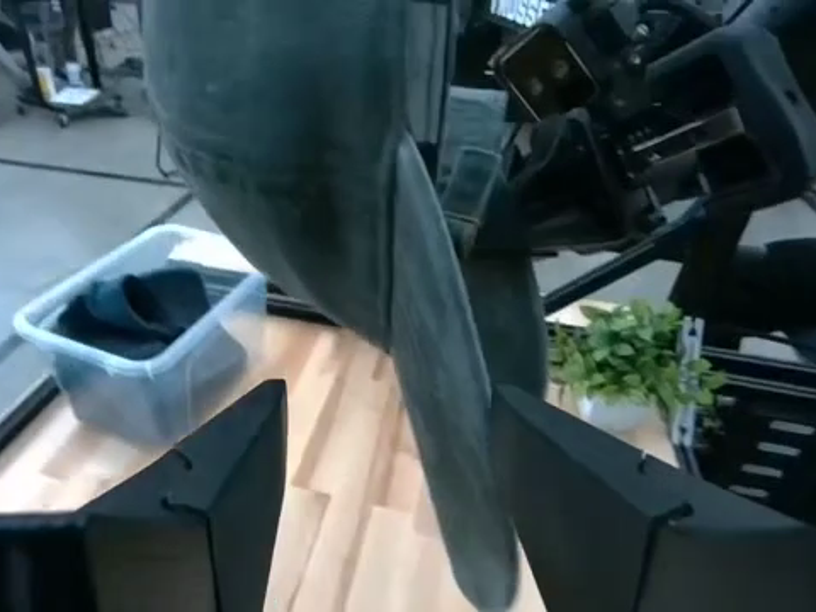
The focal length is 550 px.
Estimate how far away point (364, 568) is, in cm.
51.4
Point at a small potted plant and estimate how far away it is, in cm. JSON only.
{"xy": [616, 359], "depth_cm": 64.1}
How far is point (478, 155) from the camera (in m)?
0.229
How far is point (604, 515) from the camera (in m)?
0.069
